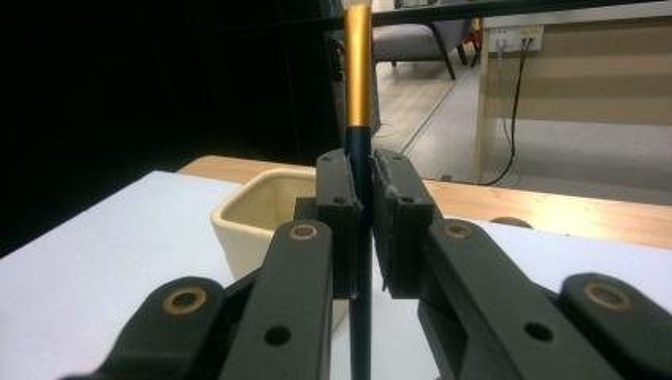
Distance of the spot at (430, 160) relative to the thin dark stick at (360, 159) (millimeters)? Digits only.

1932

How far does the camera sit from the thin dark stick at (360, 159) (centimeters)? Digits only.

11.0

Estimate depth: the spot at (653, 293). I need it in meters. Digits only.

0.257

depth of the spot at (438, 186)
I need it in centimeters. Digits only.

46.1

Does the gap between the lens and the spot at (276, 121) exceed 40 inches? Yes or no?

yes

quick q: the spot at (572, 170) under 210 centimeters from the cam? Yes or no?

yes

